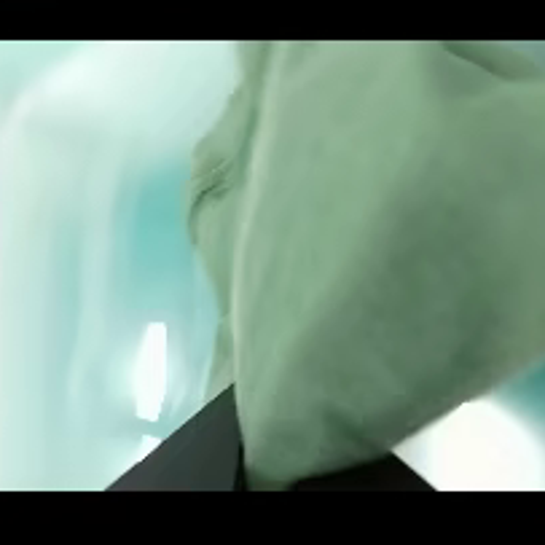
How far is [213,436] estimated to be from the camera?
0.406 feet

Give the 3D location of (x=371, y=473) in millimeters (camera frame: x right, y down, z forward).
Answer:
(17, 35, 108)

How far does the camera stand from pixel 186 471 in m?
0.109

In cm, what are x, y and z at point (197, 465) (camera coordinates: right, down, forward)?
(-1.4, 3.5, 11.0)

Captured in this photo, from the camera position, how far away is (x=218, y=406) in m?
0.140

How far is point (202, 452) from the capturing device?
116 mm

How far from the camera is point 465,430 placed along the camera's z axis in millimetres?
321

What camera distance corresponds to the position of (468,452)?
319mm

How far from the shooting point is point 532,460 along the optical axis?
300 mm

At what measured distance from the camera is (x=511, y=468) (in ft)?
1.002

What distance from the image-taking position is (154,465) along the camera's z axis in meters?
0.112

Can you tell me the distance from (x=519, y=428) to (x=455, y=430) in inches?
1.26

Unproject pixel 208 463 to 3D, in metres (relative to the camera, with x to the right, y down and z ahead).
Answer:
(-0.012, 0.035, 0.112)
